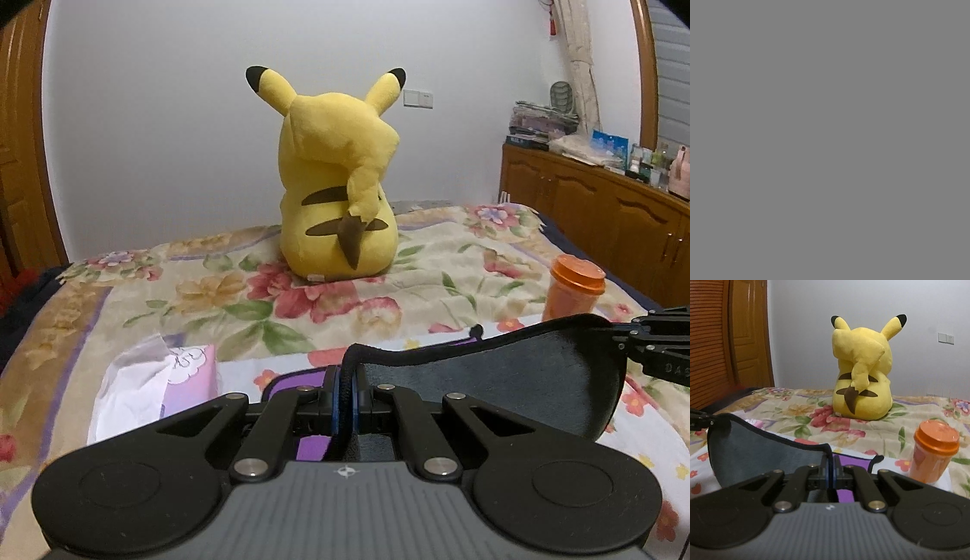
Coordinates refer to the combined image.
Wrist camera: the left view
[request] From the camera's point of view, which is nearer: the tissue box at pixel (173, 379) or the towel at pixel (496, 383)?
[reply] towel
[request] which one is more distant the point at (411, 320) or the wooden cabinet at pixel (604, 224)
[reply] wooden cabinet at pixel (604, 224)
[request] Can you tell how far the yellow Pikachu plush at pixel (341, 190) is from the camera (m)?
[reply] 0.555
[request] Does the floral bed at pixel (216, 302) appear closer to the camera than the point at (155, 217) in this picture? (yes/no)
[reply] Yes.
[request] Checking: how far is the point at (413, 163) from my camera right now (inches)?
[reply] 63.6
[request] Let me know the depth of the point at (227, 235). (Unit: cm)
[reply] 81.5
